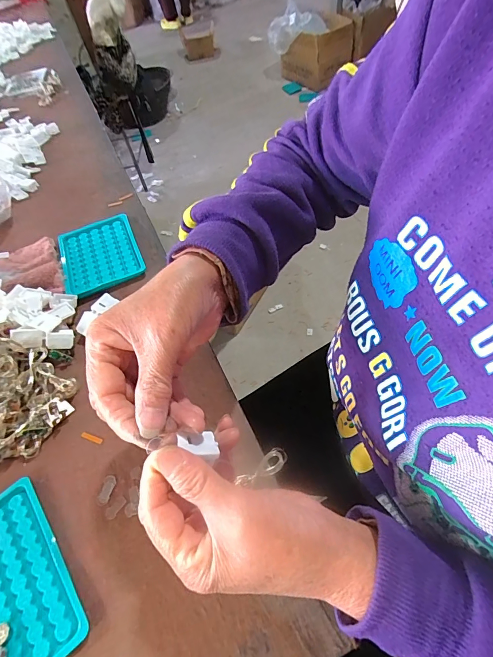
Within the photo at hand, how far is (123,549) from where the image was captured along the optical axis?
10.28 inches

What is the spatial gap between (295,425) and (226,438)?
15.24 inches

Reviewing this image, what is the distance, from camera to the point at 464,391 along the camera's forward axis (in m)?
0.197

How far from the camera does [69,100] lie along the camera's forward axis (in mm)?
812

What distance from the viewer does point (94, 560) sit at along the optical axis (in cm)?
26.0

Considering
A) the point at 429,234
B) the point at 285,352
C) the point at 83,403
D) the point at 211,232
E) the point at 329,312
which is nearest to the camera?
the point at 429,234

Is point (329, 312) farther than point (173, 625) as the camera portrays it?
Yes

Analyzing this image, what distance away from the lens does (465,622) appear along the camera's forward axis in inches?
7.05

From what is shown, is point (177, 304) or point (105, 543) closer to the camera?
point (177, 304)

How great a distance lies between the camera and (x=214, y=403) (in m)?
0.320

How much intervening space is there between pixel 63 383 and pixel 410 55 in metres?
0.368

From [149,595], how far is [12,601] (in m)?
0.098

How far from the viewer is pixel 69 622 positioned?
0.238 m

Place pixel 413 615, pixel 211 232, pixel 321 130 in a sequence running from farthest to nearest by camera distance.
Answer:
pixel 321 130 → pixel 211 232 → pixel 413 615

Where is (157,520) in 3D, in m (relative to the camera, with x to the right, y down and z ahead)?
(-0.045, 0.099, 0.182)

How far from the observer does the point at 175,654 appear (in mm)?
224

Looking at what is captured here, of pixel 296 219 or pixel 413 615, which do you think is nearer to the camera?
pixel 413 615

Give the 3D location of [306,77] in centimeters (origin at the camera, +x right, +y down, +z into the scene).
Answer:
(39.3, -164.5, 232.6)

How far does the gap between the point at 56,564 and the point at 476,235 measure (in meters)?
0.347

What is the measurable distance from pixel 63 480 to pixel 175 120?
239.9 cm

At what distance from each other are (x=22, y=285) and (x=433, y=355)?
16.82 inches

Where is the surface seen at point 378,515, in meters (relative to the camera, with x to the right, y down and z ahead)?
(0.080, 0.113, 0.215)

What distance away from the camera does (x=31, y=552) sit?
0.266 meters
